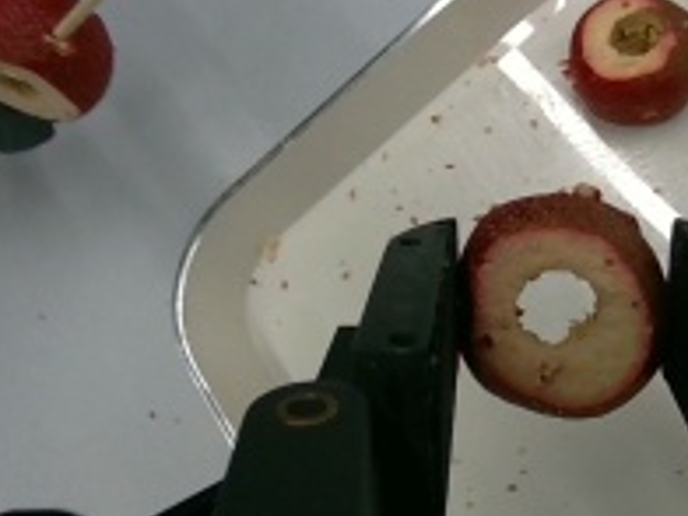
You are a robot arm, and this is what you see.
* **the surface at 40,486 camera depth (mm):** 217
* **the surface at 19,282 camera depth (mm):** 240
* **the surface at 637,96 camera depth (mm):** 149
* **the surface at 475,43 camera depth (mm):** 185
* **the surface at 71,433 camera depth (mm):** 217
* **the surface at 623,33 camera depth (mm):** 157
